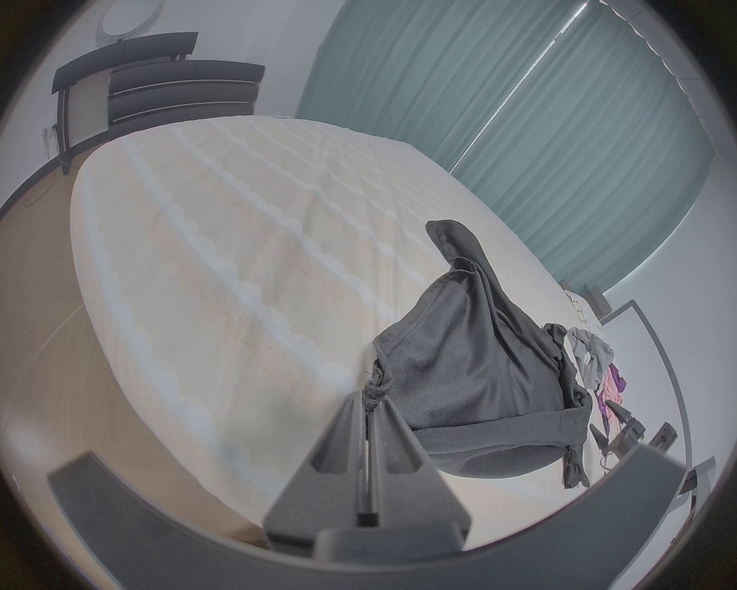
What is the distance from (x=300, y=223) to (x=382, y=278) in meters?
0.10

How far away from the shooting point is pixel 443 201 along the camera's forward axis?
1.655 feet

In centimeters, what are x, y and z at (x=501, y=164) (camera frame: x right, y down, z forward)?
(94.8, -92.9, 109.4)

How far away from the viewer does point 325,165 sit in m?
0.29

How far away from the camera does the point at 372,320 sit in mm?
164

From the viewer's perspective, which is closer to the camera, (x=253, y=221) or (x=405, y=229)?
(x=253, y=221)

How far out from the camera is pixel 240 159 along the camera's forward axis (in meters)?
0.20

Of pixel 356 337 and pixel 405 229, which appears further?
pixel 405 229

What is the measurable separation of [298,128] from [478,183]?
54.90 inches

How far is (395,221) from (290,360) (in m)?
0.24

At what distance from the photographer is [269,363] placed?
0.11m

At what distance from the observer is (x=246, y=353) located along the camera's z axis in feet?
0.35

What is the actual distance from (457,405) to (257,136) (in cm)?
47.0

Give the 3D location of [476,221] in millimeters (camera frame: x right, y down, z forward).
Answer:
(350, -239, 572)

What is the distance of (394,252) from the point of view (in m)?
0.23

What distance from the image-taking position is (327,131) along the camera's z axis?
451 mm

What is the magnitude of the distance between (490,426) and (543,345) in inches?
8.78

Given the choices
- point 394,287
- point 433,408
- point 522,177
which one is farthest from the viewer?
point 522,177

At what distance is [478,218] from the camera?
622mm

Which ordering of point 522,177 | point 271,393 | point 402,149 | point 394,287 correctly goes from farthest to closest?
point 522,177, point 402,149, point 394,287, point 271,393

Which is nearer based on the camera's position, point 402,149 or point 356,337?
point 356,337

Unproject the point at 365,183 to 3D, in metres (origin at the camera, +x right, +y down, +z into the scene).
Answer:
(-0.005, -0.193, 0.317)

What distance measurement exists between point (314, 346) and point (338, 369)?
23 mm
